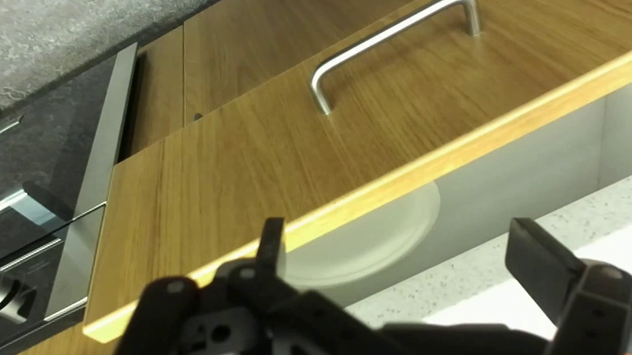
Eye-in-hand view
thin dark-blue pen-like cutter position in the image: not in view
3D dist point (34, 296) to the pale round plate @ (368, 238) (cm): 32.4
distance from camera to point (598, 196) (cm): 23.8
